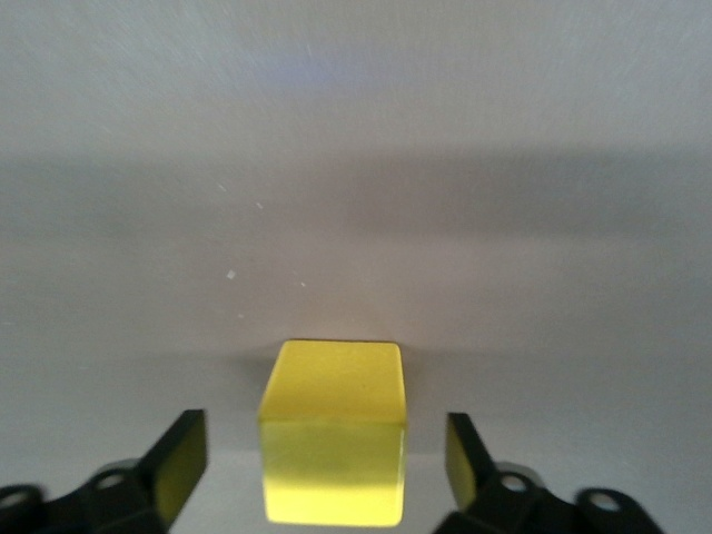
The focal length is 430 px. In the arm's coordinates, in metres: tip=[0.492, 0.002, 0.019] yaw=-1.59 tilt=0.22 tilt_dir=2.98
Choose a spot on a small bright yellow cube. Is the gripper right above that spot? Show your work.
Small bright yellow cube: pixel (332, 445)
Spot straight below the gripper: (330, 425)
Offset right in the image ≈ 0.003 m
Offset up in the image ≈ 0.010 m (measured in the arm's xy plane; from this camera angle, the point appears below the landing spot)
Image right, in the arm's axes = (cos(yaw), sin(yaw)) = (cos(-1.59), sin(-1.59)) = (-0.019, -1.000)
Image up, in the arm's axes = (-sin(yaw), cos(yaw)) = (1.000, -0.019)
Move = offset right * image right + offset up * image up = 0.003 * (-0.019, -1.000) + 0.010 * (1.000, -0.019) = (0.010, -0.003) m
New position = tip + move = (0.492, 0.002) + (0.010, -0.003) = (0.502, -0.001) m
Length of the move = sqrt(0.010^2 + (-0.003)^2) = 0.010 m
Lined up (within 0.02 m)? 0.010 < 0.02, so yes
